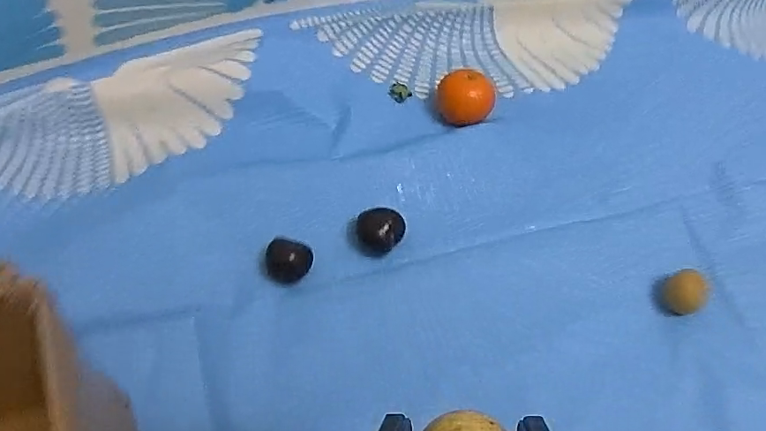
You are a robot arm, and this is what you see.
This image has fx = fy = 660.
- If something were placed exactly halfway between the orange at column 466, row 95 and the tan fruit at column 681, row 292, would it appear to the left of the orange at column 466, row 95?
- No
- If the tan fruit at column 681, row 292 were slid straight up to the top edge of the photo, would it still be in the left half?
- No
